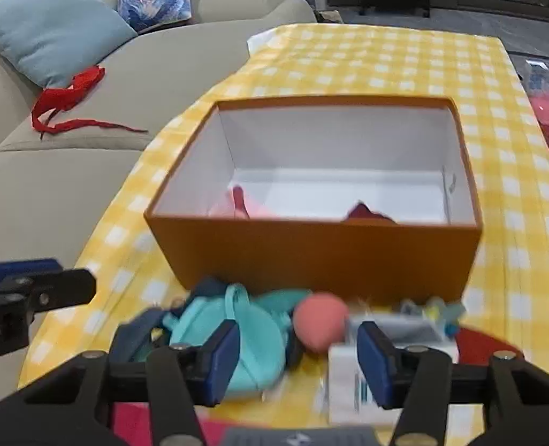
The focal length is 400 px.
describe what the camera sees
An open brown box with a white interior sits on a yellow checked cloth with a pile of mixed items in front of it, beside a grey sofa, with black gripper parts at the edges of the frame.
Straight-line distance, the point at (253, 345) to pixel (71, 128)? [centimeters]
69.8
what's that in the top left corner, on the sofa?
It's a light blue cushion.
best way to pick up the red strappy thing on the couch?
pinch a fold and lift
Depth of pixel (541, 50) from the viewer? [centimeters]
165.0
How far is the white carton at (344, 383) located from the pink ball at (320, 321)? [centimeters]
5.8
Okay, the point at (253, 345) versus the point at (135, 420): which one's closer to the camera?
point at (135, 420)
